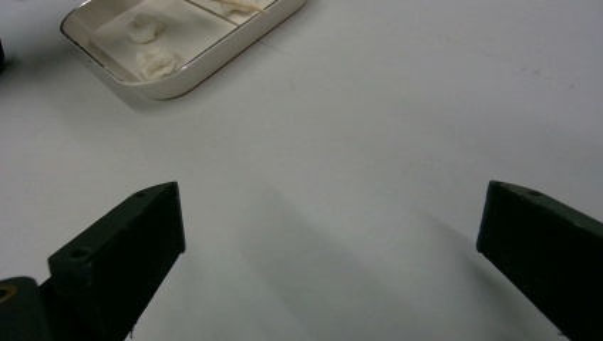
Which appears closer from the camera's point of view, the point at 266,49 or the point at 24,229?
the point at 24,229

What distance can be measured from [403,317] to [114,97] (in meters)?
0.20

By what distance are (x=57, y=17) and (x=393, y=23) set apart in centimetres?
29.7

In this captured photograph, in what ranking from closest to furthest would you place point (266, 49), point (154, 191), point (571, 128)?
point (154, 191) → point (571, 128) → point (266, 49)

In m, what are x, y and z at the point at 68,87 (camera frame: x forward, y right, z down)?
(0.210, -0.159, -0.057)

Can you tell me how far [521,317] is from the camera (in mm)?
92

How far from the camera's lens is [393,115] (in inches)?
5.68

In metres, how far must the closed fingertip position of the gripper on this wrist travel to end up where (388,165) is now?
0.03

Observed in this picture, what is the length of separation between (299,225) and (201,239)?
41 millimetres

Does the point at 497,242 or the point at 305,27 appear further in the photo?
the point at 305,27

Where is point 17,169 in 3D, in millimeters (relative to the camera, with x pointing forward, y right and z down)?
(171, -158, 0)

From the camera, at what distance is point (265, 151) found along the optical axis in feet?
0.48

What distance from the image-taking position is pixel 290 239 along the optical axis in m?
0.12

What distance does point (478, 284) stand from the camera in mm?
98

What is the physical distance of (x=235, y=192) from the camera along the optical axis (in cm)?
13.6

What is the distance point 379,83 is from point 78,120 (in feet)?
0.58

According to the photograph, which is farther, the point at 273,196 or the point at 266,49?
the point at 266,49

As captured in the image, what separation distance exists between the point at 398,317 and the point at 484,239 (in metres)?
0.04

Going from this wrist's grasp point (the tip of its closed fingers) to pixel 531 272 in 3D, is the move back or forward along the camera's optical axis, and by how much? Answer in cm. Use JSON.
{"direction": "back", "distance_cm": 4.0}

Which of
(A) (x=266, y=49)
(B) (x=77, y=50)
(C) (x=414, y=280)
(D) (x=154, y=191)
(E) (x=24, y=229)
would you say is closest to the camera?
(D) (x=154, y=191)

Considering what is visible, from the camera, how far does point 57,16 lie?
281 mm

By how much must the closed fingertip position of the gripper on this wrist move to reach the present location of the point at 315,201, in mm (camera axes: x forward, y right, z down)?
(14, -3, 6)

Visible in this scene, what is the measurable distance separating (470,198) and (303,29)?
14.4cm

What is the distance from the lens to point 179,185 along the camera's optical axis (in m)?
0.14

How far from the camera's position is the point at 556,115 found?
12.8 centimetres

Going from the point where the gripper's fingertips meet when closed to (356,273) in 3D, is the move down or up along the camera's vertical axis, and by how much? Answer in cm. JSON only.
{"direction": "down", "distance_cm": 2.9}

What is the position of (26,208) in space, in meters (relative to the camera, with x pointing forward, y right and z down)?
(0.154, -0.137, 0.019)
